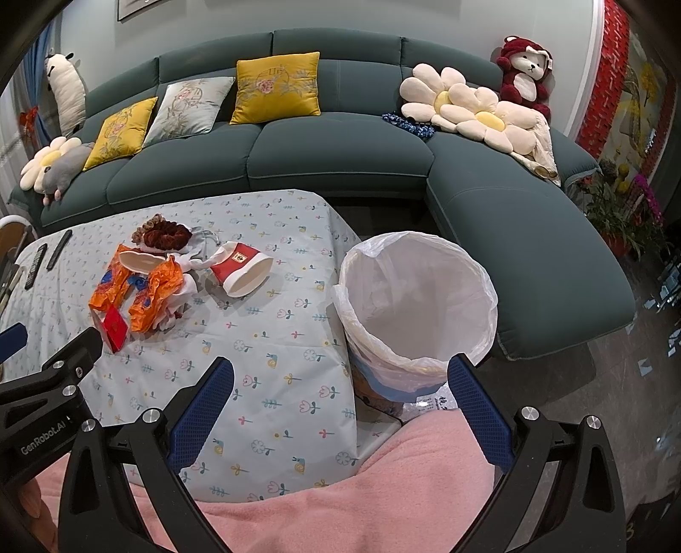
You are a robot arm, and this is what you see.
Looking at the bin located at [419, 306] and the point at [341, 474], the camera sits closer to the point at [341, 474].
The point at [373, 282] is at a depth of 19 inches.
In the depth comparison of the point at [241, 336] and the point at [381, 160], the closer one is the point at [241, 336].
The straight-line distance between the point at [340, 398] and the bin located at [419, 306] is 12 inches.
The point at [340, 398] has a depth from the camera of 12 inches.
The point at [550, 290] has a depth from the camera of 20 inches.
